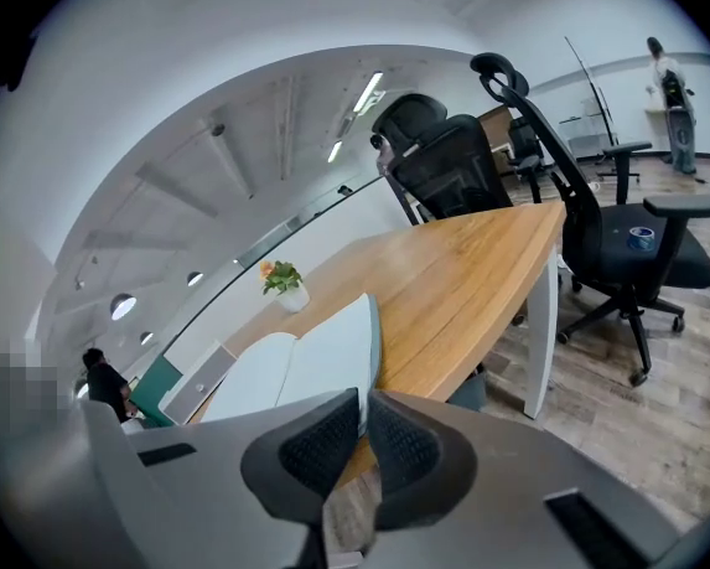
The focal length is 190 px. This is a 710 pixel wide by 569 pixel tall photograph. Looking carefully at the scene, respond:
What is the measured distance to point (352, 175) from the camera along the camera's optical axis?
541.3 cm

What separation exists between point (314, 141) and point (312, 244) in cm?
519.2

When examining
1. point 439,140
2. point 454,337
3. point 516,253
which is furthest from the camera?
point 439,140

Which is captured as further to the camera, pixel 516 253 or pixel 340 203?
pixel 340 203

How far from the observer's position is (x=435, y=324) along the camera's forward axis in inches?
6.76

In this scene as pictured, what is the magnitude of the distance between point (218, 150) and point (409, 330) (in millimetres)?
4411

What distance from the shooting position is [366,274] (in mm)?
425

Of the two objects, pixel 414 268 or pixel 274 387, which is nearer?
pixel 274 387

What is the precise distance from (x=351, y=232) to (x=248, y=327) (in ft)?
2.525

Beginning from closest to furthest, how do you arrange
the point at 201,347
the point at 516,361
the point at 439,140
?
the point at 439,140 → the point at 516,361 → the point at 201,347

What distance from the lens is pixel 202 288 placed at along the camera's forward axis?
15.124ft

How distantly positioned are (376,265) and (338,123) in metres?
5.407

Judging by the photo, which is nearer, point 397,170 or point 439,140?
point 439,140

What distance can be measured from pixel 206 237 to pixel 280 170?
9.336 feet

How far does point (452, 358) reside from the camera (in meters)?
0.128

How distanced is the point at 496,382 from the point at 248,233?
6.035 metres

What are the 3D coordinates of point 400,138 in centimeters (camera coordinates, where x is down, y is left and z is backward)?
(-60.9, -18.3, -65.7)

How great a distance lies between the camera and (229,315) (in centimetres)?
94.6

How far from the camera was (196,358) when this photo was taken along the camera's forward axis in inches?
34.98

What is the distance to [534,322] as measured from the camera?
0.301 m

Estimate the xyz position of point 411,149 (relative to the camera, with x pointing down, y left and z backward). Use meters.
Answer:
(-0.544, -0.222, -0.644)

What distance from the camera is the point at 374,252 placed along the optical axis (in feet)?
1.836

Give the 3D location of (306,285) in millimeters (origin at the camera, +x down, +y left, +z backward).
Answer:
(4, 199, -759)
